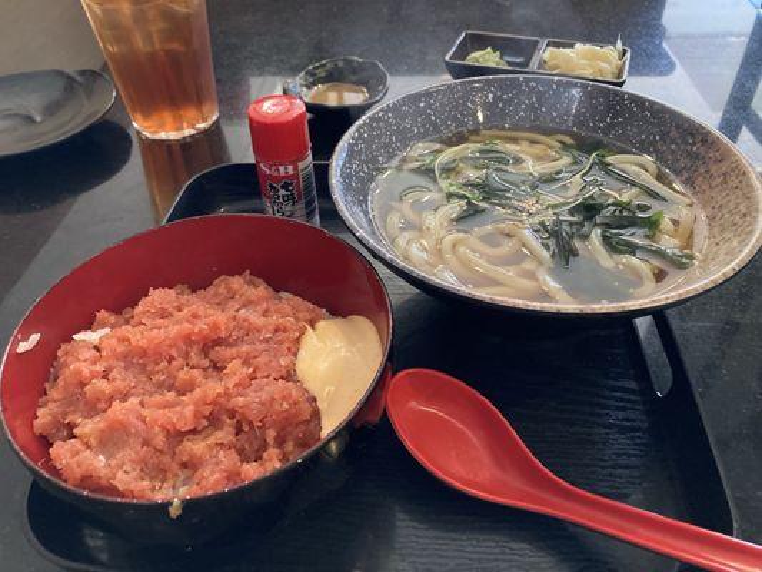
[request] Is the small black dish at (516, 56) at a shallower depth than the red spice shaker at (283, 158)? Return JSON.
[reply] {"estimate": false}
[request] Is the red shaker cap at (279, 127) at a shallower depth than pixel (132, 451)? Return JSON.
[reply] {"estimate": false}
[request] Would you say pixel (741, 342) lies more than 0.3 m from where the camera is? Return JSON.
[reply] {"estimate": true}
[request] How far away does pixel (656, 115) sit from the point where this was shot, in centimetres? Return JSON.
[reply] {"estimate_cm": 51.7}
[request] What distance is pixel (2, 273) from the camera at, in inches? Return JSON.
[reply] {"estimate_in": 20.9}
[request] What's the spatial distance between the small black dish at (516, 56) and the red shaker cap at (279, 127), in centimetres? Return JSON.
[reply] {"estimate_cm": 30.3}
